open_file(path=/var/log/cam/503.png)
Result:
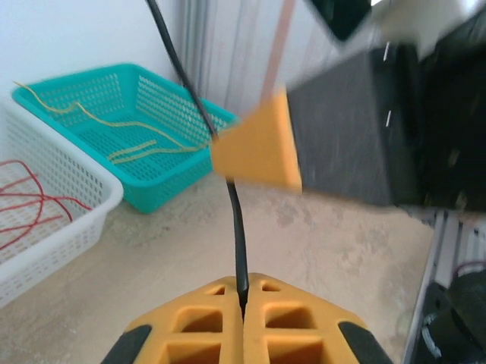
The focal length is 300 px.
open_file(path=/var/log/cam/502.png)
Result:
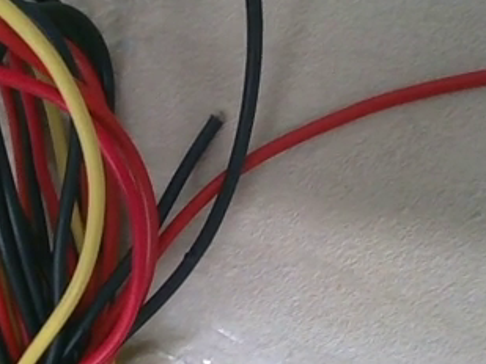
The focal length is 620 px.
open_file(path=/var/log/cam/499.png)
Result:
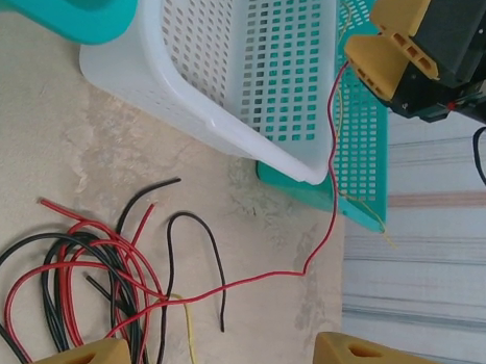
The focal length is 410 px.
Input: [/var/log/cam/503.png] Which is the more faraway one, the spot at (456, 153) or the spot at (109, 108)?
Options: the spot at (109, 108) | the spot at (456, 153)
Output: the spot at (109, 108)
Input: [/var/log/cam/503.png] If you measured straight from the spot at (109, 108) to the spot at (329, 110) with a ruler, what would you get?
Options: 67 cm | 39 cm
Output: 67 cm
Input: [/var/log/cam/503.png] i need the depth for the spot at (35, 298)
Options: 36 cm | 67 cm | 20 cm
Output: 36 cm
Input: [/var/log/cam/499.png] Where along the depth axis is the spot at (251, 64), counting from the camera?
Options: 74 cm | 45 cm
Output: 45 cm
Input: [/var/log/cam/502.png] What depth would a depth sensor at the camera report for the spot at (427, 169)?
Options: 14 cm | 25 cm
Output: 14 cm
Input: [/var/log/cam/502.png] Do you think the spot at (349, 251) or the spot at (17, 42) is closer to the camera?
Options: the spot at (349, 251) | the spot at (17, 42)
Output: the spot at (17, 42)
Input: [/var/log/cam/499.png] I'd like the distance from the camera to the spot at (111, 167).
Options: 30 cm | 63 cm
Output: 30 cm
